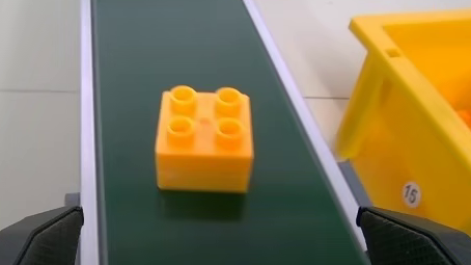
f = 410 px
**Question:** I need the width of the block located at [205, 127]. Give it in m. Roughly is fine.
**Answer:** Side to side, the width of the block located at [205, 127] is about 0.03 m.

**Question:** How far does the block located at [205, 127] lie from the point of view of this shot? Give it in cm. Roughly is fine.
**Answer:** The block located at [205, 127] lies at roughly 13 cm from the camera.

